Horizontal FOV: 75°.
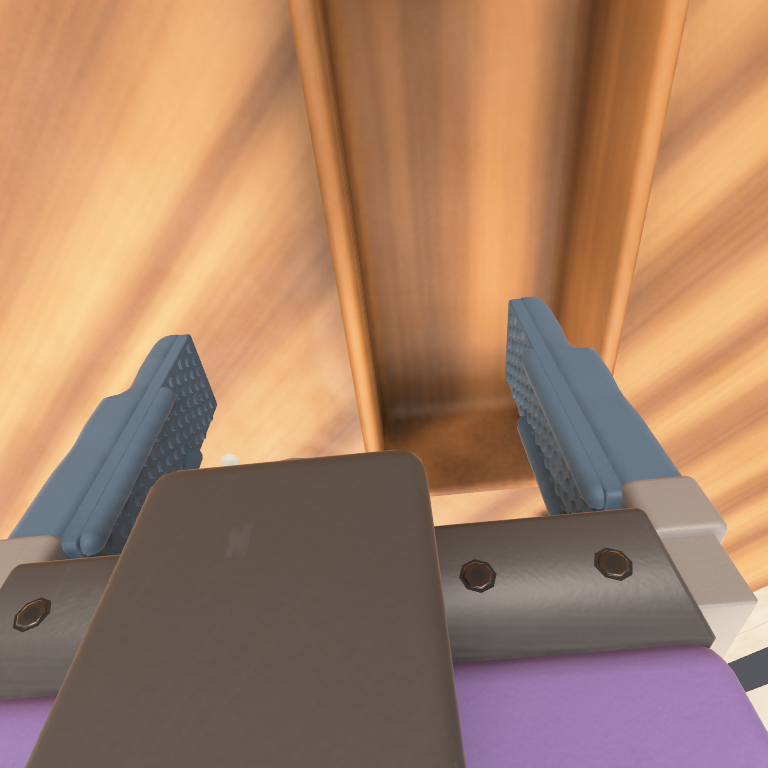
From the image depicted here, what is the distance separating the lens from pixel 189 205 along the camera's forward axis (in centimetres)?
18.8

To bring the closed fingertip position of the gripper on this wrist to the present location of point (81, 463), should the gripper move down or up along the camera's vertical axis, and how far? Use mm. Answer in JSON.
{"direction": "down", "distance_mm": 26}

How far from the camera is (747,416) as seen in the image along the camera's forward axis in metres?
0.26

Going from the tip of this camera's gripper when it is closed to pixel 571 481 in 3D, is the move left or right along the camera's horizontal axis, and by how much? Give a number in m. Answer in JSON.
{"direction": "right", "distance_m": 0.049}

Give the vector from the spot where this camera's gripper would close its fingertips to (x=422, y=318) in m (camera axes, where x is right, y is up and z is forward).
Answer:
(0.026, 0.019, 0.056)

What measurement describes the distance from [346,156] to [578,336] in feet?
0.34

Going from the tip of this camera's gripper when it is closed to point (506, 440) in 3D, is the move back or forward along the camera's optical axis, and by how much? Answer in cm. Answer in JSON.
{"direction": "forward", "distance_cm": 6.4}

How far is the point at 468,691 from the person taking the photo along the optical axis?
0.06 m

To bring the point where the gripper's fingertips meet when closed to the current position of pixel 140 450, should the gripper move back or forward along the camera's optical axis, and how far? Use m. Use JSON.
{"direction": "back", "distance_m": 0.046}

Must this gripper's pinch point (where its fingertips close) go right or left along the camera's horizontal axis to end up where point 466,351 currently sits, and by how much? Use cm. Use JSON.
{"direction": "right", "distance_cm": 4.6}

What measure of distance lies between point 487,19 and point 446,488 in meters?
0.16

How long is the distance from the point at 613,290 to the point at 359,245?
90 mm

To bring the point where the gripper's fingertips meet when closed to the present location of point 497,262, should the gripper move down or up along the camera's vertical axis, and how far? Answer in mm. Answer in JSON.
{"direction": "up", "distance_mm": 39}

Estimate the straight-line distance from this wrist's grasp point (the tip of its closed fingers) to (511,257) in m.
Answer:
0.08

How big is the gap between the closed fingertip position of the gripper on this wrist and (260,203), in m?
0.08

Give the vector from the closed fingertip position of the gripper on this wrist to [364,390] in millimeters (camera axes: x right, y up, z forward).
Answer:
(3, -11, 15)

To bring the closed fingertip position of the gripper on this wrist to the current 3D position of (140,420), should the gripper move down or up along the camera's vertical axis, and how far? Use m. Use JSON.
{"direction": "down", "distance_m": 0.018}

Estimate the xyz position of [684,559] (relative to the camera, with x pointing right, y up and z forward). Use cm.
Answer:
(4.6, -2.7, 7.6)

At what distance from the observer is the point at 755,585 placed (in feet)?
1.16

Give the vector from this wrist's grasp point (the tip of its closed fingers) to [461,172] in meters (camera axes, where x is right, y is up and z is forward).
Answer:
(0.037, 0.066, 0.022)
